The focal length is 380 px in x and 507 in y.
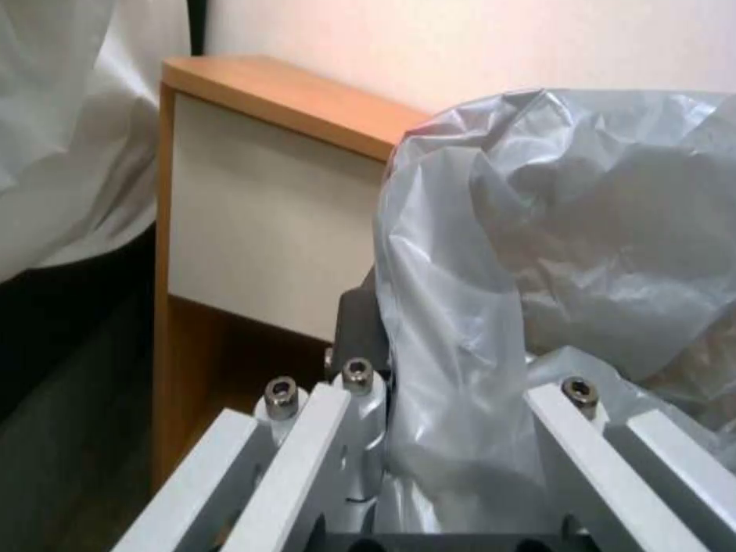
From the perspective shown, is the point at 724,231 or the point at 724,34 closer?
the point at 724,231

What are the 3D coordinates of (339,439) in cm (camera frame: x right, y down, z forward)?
(-0.6, 2.6, 8.0)

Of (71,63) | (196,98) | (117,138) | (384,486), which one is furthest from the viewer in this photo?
(117,138)

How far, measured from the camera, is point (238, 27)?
23.30 inches

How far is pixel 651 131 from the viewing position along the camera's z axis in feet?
0.30

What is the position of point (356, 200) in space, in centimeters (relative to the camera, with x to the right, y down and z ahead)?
(-1.0, -5.0, 33.7)

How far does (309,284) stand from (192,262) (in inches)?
4.40

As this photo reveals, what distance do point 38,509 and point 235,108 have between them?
43.1 cm

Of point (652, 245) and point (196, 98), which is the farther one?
point (196, 98)

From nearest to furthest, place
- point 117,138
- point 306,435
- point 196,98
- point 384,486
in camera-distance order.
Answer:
point 306,435 → point 384,486 → point 196,98 → point 117,138

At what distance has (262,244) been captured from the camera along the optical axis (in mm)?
353

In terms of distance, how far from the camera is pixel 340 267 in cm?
35.8

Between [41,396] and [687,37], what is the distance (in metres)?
0.94

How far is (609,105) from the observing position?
9.6cm

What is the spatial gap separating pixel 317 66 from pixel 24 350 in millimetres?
461

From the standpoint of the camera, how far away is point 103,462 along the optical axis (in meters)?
0.52

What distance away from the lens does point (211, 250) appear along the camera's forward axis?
1.171 feet

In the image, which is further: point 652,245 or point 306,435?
point 652,245

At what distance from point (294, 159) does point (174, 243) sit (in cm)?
13.3

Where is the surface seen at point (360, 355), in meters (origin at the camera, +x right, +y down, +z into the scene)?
(-0.002, 0.016, 0.104)

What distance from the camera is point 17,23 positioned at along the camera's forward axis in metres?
0.17

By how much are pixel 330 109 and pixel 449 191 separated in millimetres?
276

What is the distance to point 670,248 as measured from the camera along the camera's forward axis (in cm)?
10.0
